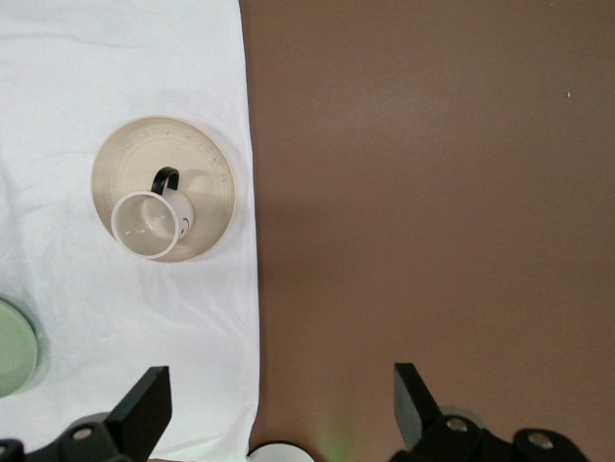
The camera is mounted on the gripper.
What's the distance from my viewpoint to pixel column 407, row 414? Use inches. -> Roughly 5 inches.
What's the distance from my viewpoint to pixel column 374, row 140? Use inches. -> Roughly 23 inches.
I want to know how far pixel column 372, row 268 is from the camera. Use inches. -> Roughly 25 inches.
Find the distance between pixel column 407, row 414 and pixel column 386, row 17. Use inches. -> Roughly 22 inches.
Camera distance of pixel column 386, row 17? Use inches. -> Roughly 22 inches.
